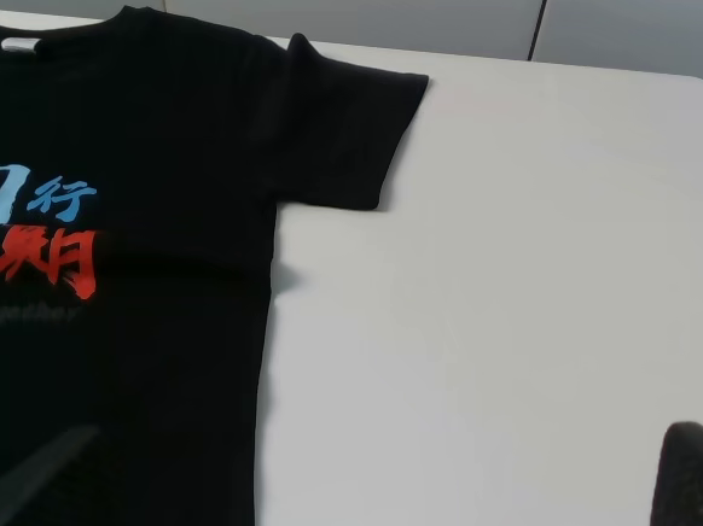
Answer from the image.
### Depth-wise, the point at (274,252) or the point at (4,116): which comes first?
the point at (274,252)

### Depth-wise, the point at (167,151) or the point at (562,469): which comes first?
the point at (562,469)

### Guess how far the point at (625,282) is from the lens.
~48.4 cm

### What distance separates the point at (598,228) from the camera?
~51.7 cm

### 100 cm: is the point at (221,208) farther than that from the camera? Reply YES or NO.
NO

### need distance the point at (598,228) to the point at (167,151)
~31.2 cm

